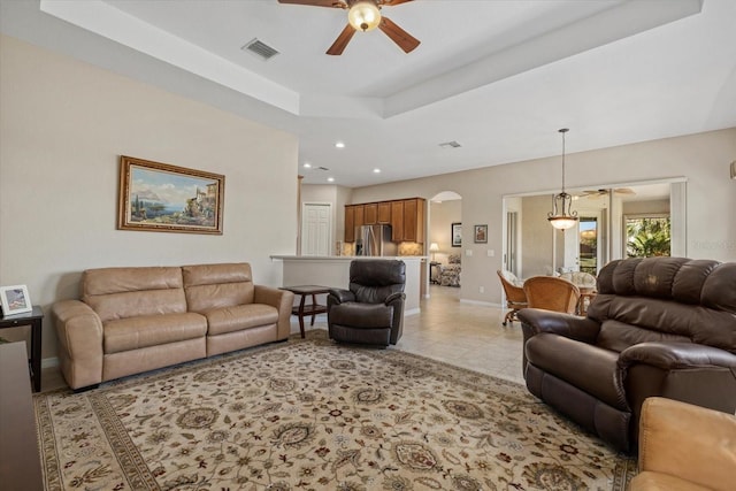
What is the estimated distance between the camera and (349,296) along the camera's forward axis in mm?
4062

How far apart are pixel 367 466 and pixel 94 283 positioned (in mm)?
2894

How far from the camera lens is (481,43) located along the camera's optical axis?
3148 millimetres

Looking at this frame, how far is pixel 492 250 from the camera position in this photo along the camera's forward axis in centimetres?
679

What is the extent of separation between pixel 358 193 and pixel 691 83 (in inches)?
273

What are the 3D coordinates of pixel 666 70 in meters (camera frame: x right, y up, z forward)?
(2.83, 1.65, 3.15)

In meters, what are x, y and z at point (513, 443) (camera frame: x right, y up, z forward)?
(0.85, -1.16, 1.95)

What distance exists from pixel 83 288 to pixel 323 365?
89.8 inches

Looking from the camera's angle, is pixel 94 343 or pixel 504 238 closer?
pixel 94 343

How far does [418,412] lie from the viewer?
2.28 meters

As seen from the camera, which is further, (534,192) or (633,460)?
(534,192)

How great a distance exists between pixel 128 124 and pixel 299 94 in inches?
76.0

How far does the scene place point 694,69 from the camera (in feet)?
10.2

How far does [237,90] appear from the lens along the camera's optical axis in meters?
3.66

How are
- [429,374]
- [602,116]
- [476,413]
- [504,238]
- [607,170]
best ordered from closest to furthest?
[476,413]
[429,374]
[602,116]
[607,170]
[504,238]

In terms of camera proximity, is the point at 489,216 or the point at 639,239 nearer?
the point at 489,216

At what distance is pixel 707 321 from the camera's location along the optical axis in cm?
197

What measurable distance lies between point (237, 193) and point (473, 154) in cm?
407

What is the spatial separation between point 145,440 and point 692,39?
190 inches

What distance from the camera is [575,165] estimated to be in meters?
5.76

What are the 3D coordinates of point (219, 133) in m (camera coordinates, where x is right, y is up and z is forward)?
(-1.90, 1.43, 4.25)

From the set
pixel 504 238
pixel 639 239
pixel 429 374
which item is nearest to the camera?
pixel 429 374

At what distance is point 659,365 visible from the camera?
158cm
